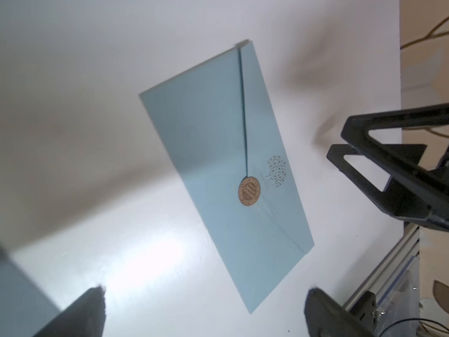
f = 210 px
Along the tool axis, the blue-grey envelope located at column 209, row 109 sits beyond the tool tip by 11.3 centimetres.
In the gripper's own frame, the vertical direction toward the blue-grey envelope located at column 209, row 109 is up.
